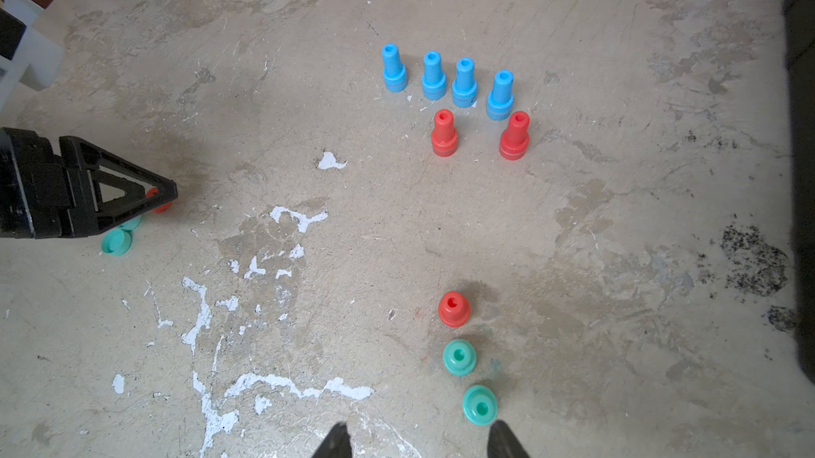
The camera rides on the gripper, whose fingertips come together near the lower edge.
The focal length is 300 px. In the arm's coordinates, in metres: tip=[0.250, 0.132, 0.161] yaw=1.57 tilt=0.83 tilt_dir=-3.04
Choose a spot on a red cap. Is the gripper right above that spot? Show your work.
Red cap: at (455, 311)
Spot straight below the gripper: (440, 410)
Gap right in the image: about 0.014 m
Gap up in the image: about 0.065 m
Image right, in the arm's axes = (cos(yaw), sin(yaw)) = (cos(1.57), sin(1.57)) = (0.001, 1.000)
Image up, in the arm's axes = (-sin(yaw), cos(yaw)) = (-1.000, 0.001)
Move = gap right * image right + gap up * image up = 0.014 * (0.001, 1.000) + 0.065 * (-1.000, 0.001) = (-0.065, 0.014) m
Goal = tip + move = (0.250, 0.132) + (-0.065, 0.014) = (0.185, 0.146) m
Length of the move = sqrt((-0.065)^2 + 0.014^2) = 0.066 m
Lined up (within 0.02 m)? 0.066 >= 0.02, so no
